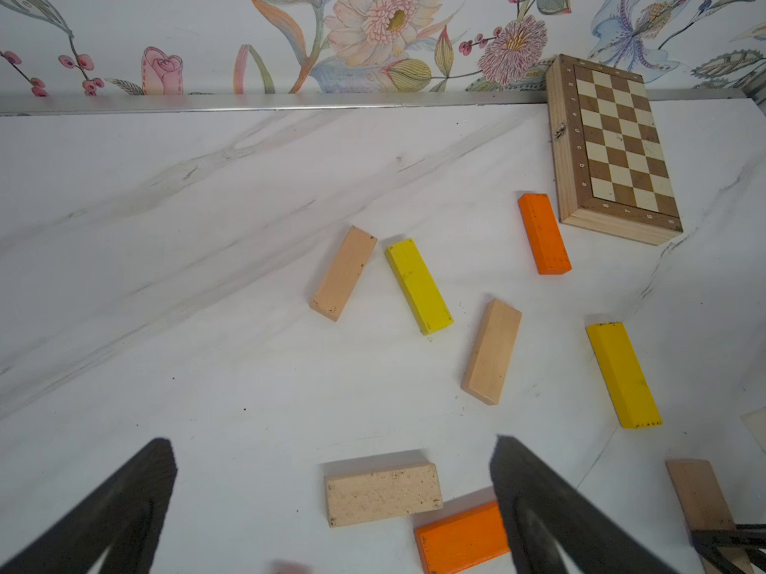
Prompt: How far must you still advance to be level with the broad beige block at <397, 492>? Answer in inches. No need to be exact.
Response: 4 in.

